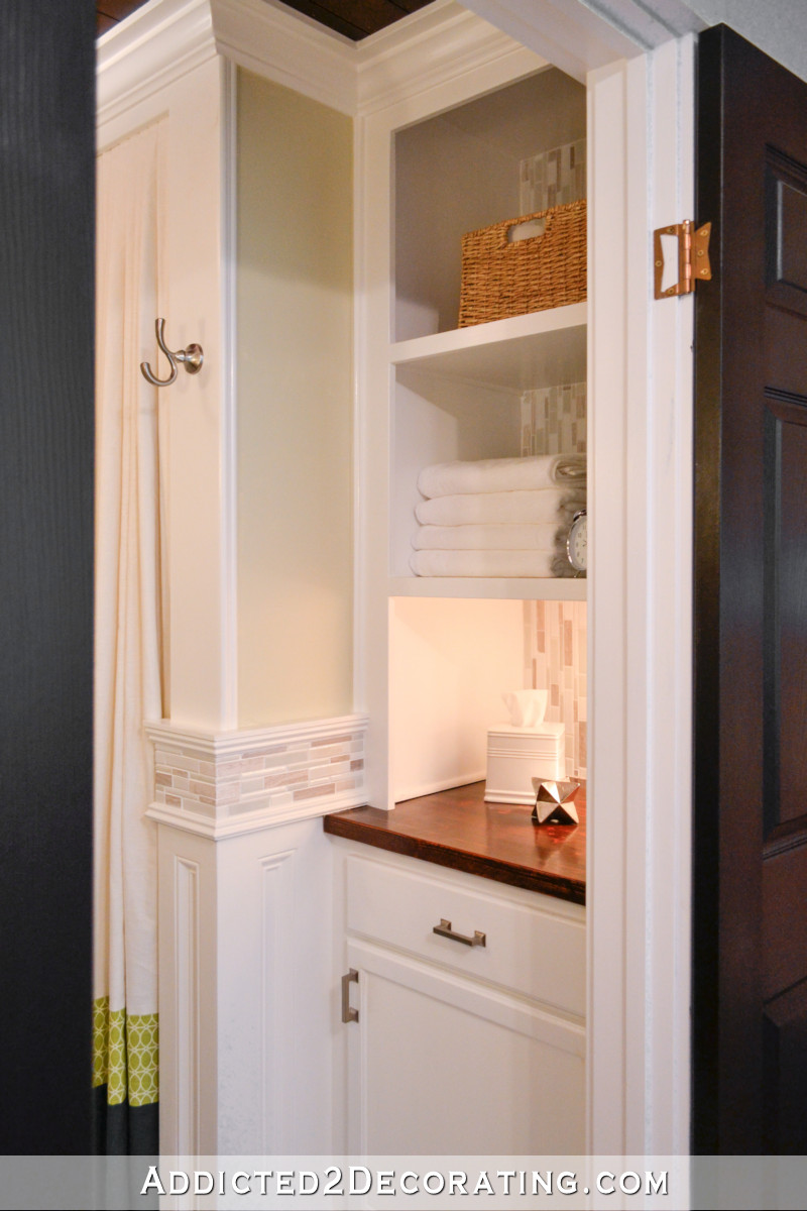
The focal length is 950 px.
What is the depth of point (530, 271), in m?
1.60
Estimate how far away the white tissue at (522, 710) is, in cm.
182.1
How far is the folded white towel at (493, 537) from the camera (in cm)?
164.6
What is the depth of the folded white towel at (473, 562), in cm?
165.5
